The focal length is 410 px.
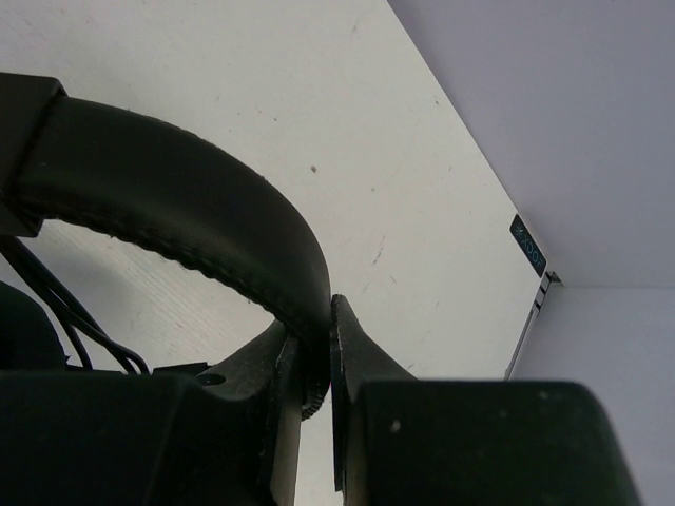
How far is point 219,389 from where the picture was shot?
0.237 feet

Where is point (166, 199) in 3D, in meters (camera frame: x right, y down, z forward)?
(-0.033, -0.011, 0.078)

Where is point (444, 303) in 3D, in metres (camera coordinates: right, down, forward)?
(0.126, 0.052, 0.490)

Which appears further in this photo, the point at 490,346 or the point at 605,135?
the point at 490,346

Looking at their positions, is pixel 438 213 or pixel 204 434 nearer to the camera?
pixel 204 434

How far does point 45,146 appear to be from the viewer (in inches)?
2.92

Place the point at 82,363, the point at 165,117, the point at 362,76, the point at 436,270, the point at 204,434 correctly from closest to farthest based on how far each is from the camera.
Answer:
the point at 204,434
the point at 82,363
the point at 165,117
the point at 362,76
the point at 436,270

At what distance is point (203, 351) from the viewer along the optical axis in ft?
1.050

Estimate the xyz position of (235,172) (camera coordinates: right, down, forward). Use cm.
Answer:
(-2.3, -1.9, 9.2)

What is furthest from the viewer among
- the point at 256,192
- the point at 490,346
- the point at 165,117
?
the point at 490,346

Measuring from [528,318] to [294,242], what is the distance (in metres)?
0.617

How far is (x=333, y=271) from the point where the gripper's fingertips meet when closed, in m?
0.246

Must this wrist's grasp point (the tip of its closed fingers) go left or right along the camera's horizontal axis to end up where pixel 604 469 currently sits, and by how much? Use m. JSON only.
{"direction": "right", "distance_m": 0.026}

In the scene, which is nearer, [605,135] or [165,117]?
[165,117]

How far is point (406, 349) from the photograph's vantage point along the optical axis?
1.476 ft

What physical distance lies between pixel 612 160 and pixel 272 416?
1.737ft

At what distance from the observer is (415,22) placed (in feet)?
1.520

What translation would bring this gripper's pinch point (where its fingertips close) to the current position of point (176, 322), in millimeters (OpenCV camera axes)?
(-115, 31, 160)

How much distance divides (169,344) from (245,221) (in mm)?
251

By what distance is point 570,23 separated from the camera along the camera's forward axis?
38.4cm

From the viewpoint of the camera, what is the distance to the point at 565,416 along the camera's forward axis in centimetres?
3.3

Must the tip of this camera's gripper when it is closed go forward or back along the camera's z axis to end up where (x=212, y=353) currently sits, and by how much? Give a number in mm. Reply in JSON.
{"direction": "forward", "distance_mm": 175}

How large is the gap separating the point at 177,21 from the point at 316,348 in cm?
31.7

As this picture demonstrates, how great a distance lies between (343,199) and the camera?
40.6cm

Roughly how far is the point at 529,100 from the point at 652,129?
0.123 meters

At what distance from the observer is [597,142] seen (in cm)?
45.8
